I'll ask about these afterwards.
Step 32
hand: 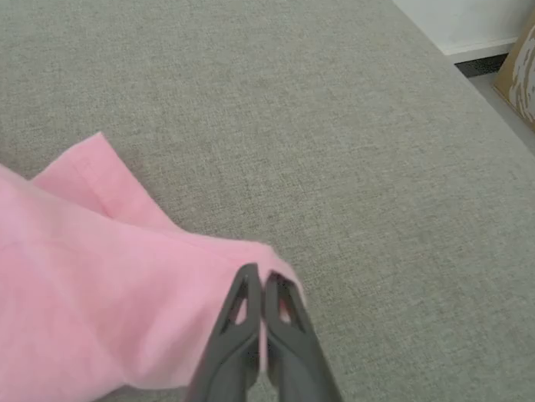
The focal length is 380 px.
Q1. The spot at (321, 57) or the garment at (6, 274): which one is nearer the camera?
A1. The garment at (6, 274).

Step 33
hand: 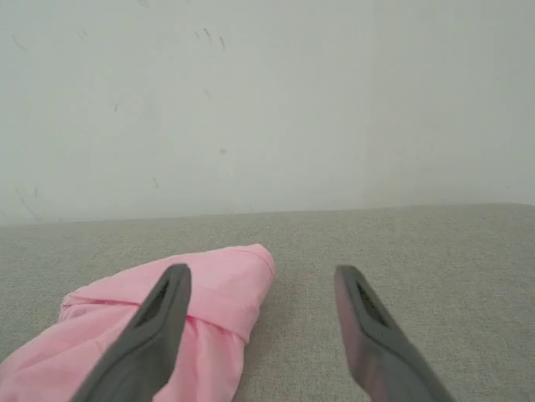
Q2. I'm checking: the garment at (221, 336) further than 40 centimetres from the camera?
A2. No.

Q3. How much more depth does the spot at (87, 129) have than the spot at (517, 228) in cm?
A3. Approx. 21.3 centimetres.

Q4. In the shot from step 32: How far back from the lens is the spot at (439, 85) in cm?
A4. Approx. 25.9 centimetres.

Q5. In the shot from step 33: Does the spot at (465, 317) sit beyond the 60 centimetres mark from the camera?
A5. No.

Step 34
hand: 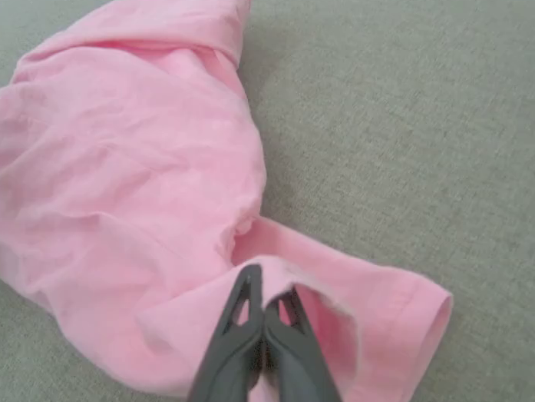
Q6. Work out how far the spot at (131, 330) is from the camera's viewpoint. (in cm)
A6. Approx. 15.4 centimetres.

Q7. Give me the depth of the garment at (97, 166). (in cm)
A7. Approx. 19.4 centimetres.

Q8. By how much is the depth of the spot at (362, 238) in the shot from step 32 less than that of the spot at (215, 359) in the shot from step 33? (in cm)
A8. 5.0 centimetres.

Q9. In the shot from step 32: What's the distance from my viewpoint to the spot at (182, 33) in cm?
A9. Approx. 27.5 centimetres.

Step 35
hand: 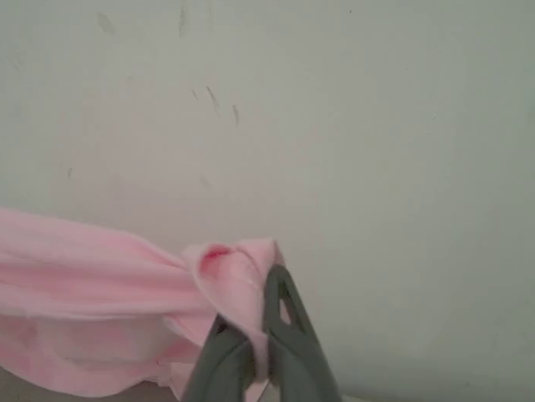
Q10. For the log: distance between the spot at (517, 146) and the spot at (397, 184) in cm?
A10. Approx. 7.7 centimetres.

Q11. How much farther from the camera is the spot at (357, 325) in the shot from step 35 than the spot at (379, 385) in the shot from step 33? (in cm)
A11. 27.7 centimetres.

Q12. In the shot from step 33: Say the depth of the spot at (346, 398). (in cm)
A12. Approx. 22.0 centimetres.

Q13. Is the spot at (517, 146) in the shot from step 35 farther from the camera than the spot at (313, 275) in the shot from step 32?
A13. Yes.

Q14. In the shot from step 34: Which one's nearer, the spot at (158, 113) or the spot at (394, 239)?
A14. The spot at (394, 239).

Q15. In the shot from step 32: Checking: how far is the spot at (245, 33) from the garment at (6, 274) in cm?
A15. Approx. 22.0 centimetres.

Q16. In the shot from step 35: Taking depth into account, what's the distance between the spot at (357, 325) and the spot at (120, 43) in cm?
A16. Approx. 31.0 centimetres.

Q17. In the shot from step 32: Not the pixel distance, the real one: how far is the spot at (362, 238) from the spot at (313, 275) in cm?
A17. Approx. 3.2 centimetres.

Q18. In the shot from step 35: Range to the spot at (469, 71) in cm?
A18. Approx. 23.8 centimetres.

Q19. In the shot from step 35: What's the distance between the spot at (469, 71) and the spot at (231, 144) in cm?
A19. Approx. 16.8 centimetres.

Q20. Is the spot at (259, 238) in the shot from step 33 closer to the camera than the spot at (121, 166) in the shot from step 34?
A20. No.

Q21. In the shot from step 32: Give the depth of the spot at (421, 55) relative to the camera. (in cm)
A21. Approx. 27.8 centimetres.

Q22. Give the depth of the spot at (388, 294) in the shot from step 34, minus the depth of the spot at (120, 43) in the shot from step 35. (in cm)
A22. -14.6 centimetres.

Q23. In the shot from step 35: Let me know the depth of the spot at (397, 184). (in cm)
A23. Approx. 28.0 centimetres.

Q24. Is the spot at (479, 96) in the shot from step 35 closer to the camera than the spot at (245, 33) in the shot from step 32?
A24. Yes.

